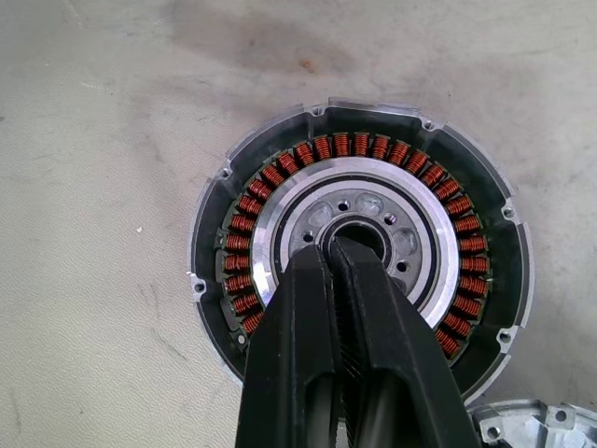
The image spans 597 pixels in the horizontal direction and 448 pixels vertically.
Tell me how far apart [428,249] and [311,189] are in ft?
0.129

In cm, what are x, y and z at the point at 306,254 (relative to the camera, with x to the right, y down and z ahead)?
(0.3, 0.8, 9.2)

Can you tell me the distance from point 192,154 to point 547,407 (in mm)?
122

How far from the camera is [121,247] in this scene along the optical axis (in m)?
0.118

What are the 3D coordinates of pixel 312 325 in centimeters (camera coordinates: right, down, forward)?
(0.3, 1.7, 6.0)

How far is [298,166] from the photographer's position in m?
0.117

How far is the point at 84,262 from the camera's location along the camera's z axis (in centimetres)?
11.8

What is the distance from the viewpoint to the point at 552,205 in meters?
0.117

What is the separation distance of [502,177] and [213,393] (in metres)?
0.100

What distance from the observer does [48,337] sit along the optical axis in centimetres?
11.2

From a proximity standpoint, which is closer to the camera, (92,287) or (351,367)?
(351,367)

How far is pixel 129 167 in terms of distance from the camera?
125 mm

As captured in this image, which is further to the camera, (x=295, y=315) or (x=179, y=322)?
(x=179, y=322)

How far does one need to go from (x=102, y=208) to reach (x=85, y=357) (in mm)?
48

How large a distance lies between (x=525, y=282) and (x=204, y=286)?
0.081m

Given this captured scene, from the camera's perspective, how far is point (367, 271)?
0.073 m

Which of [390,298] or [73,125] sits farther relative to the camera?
[73,125]

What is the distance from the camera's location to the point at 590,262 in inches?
4.41

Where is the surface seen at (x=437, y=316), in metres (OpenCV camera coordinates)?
(0.040, 0.026, 0.101)

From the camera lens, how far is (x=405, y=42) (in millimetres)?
134

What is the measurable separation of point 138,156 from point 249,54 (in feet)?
0.179
